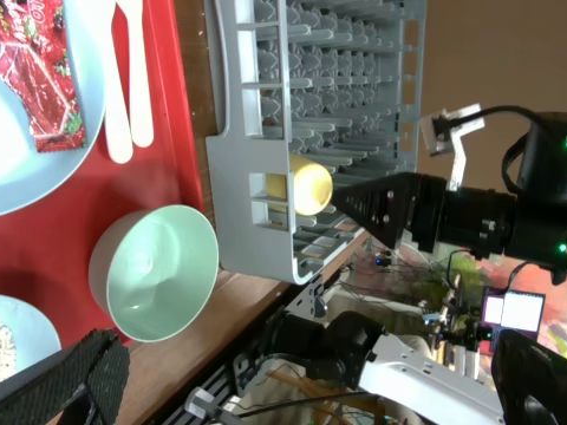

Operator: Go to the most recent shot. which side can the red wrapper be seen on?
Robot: Left.
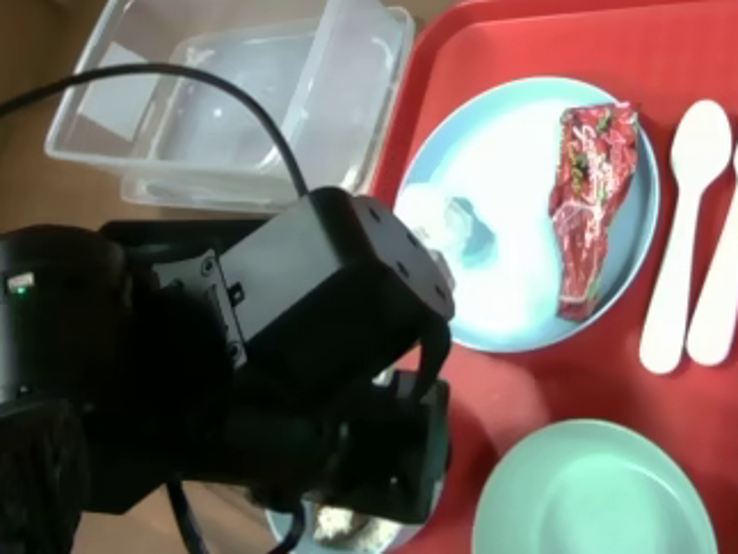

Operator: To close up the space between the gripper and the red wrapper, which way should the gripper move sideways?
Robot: Right.
